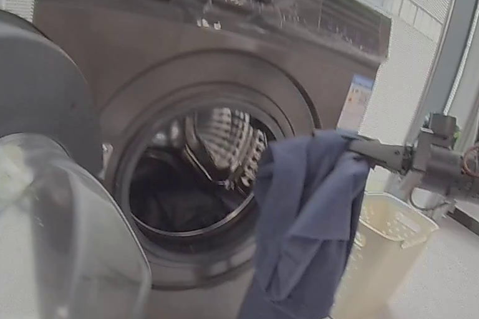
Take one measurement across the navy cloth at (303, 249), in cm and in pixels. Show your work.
True span ≈ 12.8 cm
Opposite edges: (255, 239), (347, 259)
Apparent span = √((347 − 255)² + (259 − 239)²) = 94 px
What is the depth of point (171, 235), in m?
0.656
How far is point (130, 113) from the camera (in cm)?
44.4
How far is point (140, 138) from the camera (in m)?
0.463
